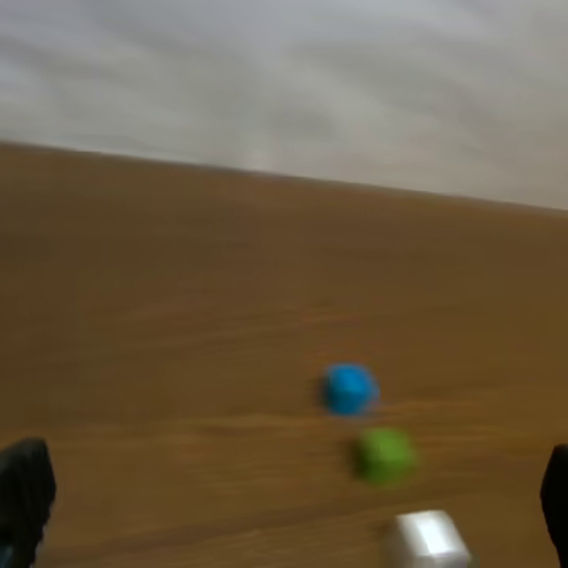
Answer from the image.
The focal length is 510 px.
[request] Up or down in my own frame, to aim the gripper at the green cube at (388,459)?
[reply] Down.
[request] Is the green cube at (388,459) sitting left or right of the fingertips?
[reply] Right.
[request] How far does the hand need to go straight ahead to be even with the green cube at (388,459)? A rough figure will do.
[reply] 0.19 meters.
